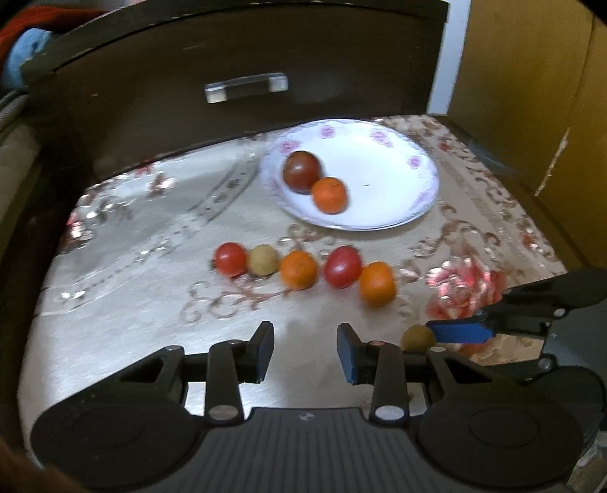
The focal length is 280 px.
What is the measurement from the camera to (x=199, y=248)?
0.25 m

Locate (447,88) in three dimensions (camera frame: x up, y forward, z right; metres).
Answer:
(0.584, 0.727, 0.476)

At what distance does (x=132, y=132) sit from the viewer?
269 millimetres

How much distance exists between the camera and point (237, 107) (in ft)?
0.97

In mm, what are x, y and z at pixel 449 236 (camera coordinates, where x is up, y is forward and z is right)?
(26, 253, 142)

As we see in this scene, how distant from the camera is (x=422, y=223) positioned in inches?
10.35

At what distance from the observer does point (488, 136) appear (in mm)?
660

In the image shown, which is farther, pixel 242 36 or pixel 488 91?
pixel 488 91

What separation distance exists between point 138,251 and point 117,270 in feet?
0.10

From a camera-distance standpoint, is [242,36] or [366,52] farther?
[366,52]

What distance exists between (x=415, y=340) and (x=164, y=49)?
14.13 inches

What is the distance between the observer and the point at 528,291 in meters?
0.14

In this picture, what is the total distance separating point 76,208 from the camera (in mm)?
276

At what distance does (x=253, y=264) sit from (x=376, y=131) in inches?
8.73

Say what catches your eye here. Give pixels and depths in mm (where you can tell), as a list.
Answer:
- white flowered plate [390, 178]: 289 mm
- brownish-green fruit [417, 338]: 177 mm
- wooden door [531, 94]

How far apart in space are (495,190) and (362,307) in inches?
9.63

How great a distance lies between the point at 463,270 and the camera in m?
0.23

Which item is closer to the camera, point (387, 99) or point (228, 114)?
point (228, 114)
